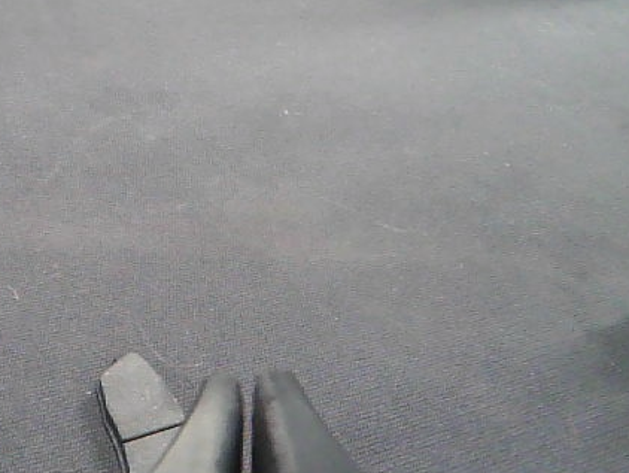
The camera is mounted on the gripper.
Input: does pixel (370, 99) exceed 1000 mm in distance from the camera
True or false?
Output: False.
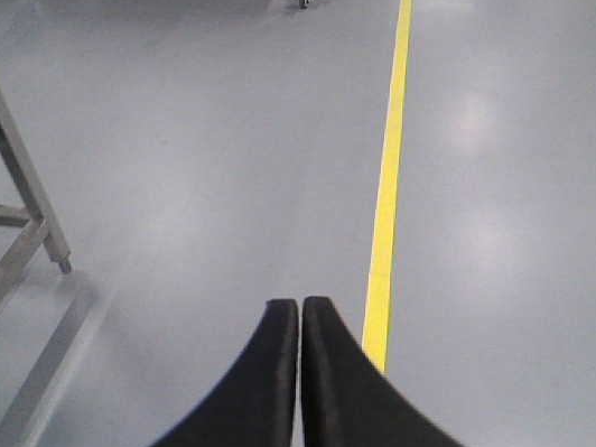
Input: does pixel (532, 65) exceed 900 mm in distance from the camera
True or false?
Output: True.
